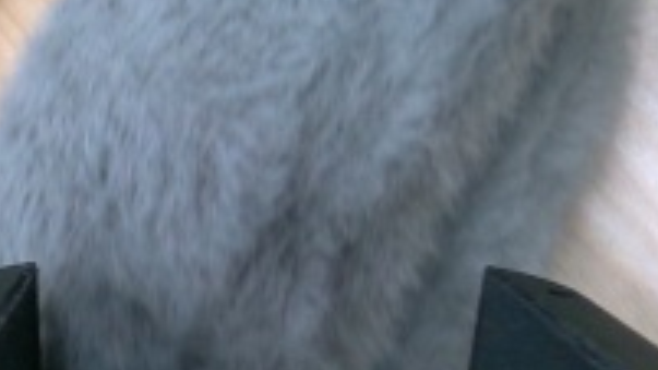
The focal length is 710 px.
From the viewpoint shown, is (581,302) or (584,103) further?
(584,103)

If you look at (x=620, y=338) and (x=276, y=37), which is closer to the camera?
(x=620, y=338)

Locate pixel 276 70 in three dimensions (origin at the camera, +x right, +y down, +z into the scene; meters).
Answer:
(-0.009, -0.018, 0.114)

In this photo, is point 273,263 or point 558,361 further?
point 273,263

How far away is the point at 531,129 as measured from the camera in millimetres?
128

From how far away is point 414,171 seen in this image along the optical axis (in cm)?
10.8

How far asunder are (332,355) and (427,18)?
2.02 inches

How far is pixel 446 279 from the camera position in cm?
12.3

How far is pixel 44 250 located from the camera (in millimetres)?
112

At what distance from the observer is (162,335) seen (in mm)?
116

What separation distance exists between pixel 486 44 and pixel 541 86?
22 mm

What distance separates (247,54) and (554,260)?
0.06m

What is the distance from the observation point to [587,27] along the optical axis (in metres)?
0.13

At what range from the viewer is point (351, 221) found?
0.11m

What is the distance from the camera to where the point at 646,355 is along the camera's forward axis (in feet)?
0.25

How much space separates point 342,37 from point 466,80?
1.9cm

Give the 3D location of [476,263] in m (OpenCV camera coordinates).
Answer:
(0.024, 0.013, 0.123)

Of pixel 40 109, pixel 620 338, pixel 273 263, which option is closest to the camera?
pixel 620 338

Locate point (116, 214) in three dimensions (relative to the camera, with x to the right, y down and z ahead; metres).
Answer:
(-0.034, 0.005, 0.111)

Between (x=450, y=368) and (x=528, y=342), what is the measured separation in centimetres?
3.3

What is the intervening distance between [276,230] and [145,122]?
3.1 centimetres

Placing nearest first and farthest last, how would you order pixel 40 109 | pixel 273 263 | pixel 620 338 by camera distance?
pixel 620 338 < pixel 273 263 < pixel 40 109

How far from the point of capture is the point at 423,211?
0.12 meters
